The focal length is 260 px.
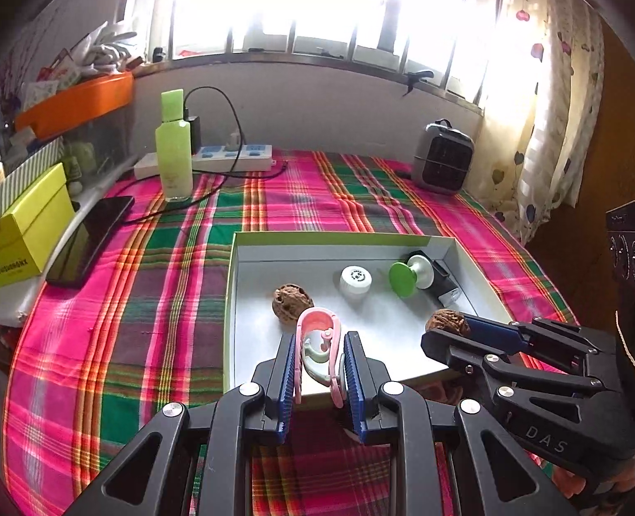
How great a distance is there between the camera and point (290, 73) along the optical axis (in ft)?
1.52

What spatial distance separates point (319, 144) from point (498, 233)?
44.9 centimetres

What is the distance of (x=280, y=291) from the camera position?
187 millimetres

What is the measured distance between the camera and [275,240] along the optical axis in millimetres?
228

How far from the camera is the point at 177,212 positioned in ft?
0.95

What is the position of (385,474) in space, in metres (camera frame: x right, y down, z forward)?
(0.043, 0.136, 0.114)

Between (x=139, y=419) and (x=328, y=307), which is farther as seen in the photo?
(x=328, y=307)

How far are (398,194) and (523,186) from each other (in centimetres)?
40.3

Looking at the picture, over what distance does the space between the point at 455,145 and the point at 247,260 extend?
16.26 inches

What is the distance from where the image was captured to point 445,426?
0.06m

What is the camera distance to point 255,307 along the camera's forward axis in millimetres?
200

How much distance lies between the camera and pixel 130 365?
0.465 feet

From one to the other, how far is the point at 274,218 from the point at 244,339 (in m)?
0.16

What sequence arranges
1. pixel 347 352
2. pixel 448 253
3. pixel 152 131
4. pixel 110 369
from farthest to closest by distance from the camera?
pixel 152 131
pixel 448 253
pixel 110 369
pixel 347 352

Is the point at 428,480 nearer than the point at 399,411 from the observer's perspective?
Yes

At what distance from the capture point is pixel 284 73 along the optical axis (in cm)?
46.1

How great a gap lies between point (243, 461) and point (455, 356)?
0.365 feet

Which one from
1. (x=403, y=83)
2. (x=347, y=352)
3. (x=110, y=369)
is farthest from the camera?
(x=403, y=83)

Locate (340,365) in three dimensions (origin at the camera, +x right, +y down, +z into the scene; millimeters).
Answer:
(11, 51, 113)

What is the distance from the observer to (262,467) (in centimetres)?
11.2

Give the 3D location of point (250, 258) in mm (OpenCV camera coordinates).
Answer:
(-63, 0, 235)

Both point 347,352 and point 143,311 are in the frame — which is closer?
point 347,352

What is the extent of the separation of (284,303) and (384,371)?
0.349ft
